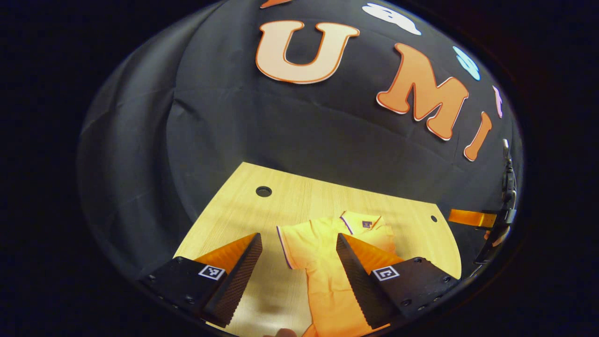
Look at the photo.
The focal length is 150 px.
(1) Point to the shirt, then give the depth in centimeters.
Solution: x=323, y=262, 31.6 cm
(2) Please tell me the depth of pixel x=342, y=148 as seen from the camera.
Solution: about 53.1 cm
